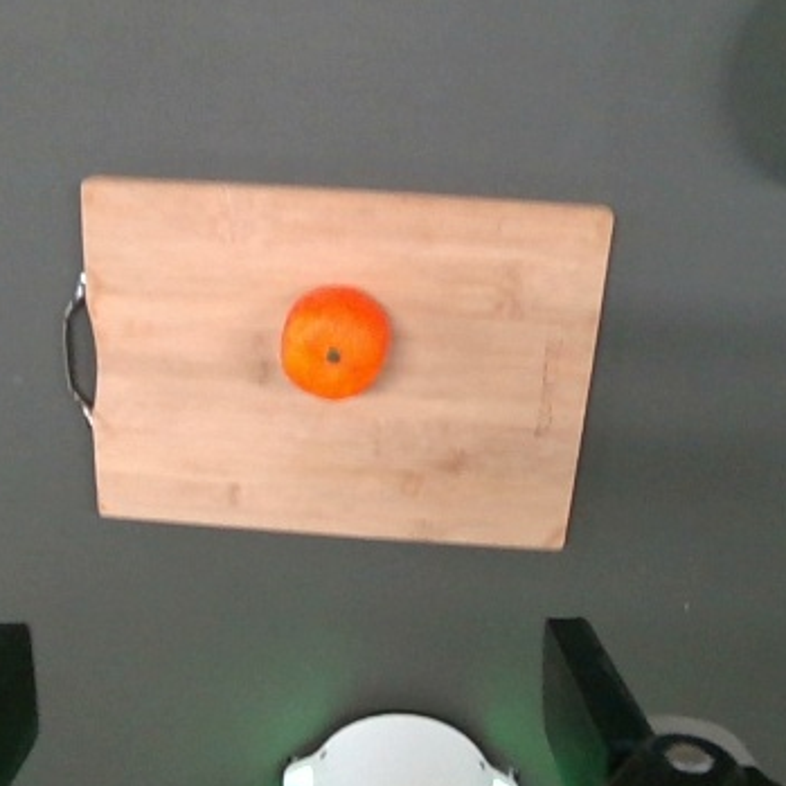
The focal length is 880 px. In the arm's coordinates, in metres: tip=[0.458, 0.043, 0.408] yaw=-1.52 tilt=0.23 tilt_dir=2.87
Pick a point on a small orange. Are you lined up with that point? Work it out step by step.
Small orange: pixel (336, 325)
Spot straight below the gripper: (375, 253)
Error right in the picture ≈ -0.021 m
Error up in the picture ≈ -0.033 m
Picture right, in the arm's axes = (cos(yaw), sin(yaw)) = (cos(-1.52), sin(-1.52)) = (0.051, -0.999)
Picture up, in the arm's axes = (-sin(yaw), cos(yaw)) = (0.999, 0.051)
Move = error right * picture right + error up * picture up = -0.021 * (0.051, -0.999) + (-0.033) * (0.999, 0.051) = (-0.034, 0.019) m
Goal = tip + move = (0.458, 0.043) + (-0.034, 0.019) = (0.424, 0.062) m
Distance to move = sqrt((-0.034)^2 + 0.019^2) = 0.039 m
Lined up (within 0.02 m)? 0.039 >= 0.02, so no
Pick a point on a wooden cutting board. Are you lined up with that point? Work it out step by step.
Wooden cutting board: pixel (458, 451)
Spot straight below the gripper: (375, 253)
Error right in the picture ≈ 0.054 m
Error up in the picture ≈ -0.137 m
Picture right, in the arm's axes = (cos(yaw), sin(yaw)) = (cos(-1.52), sin(-1.52)) = (0.051, -0.999)
Picture up, in the arm's axes = (-sin(yaw), cos(yaw)) = (0.999, 0.051)
Move = error right * picture right + error up * picture up = 0.054 * (0.051, -0.999) + (-0.137) * (0.999, 0.051) = (-0.134, -0.061) m
Goal = tip + move = (0.458, 0.043) + (-0.134, -0.061) = (0.324, -0.018) m
Distance to move = sqrt((-0.134)^2 + (-0.061)^2) = 0.147 m
Lined up (within 0.02 m)? 0.147 >= 0.02, so no
